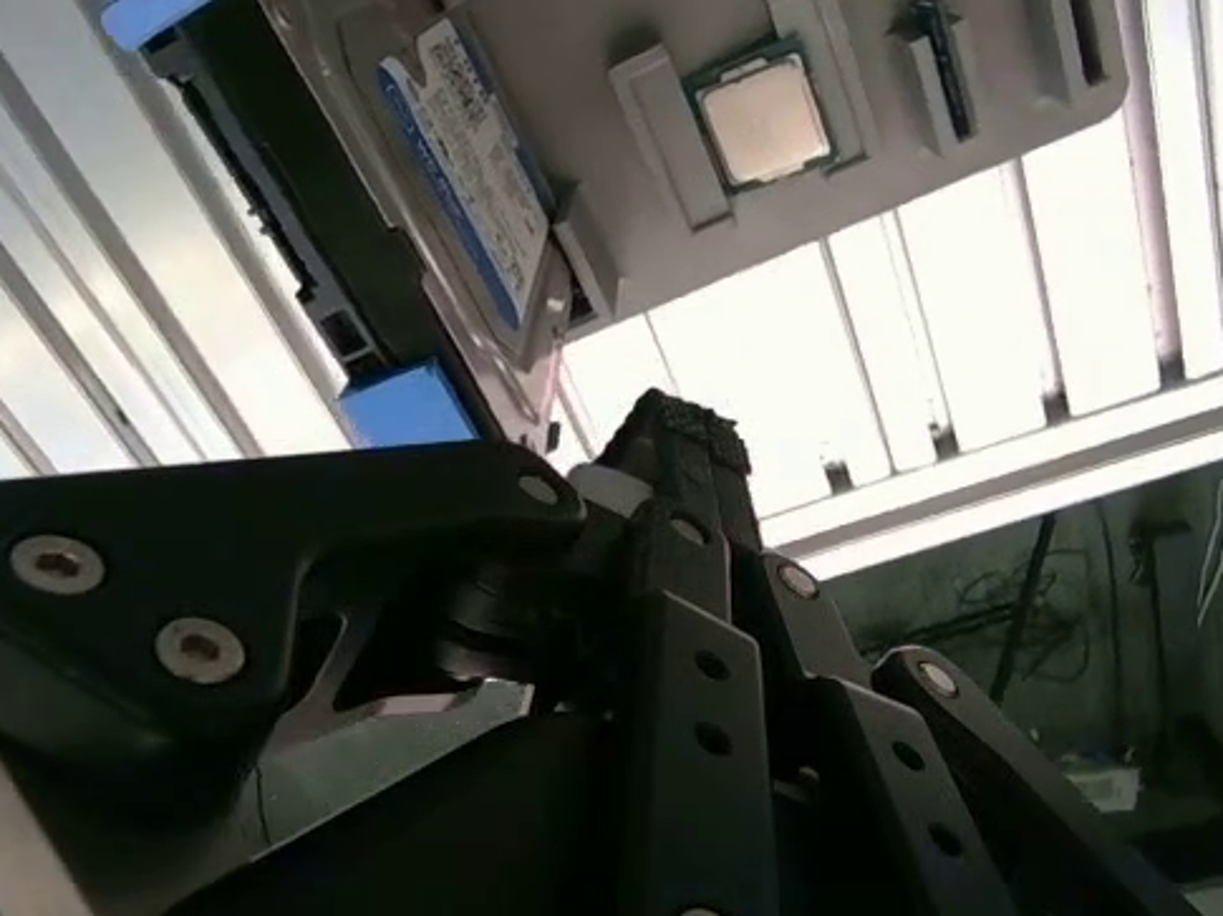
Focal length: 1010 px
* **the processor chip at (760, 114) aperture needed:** 3.2 cm
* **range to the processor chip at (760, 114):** 28.9 cm
